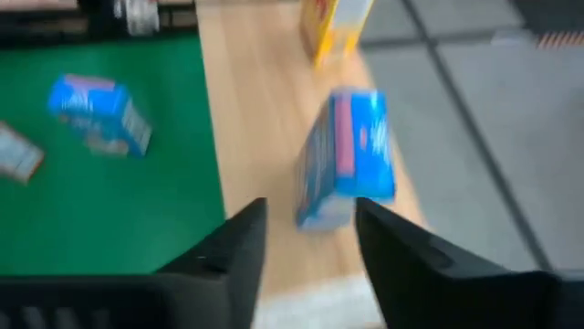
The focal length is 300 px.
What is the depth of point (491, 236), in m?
1.354
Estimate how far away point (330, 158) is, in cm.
18.3
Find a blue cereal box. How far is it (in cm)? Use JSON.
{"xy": [89, 100], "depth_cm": 32.7}
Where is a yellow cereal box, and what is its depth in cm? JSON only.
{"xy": [333, 18], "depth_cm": 28.9}
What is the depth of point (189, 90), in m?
0.488
